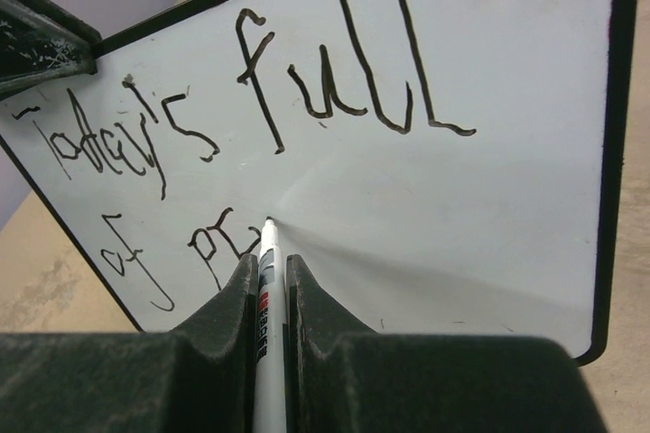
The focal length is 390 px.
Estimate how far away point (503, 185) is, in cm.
15.4
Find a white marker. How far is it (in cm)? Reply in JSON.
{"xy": [272, 320], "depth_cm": 11.1}
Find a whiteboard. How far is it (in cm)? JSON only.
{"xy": [394, 122], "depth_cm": 15.4}
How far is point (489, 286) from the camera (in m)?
0.18
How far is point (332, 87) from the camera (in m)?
0.15
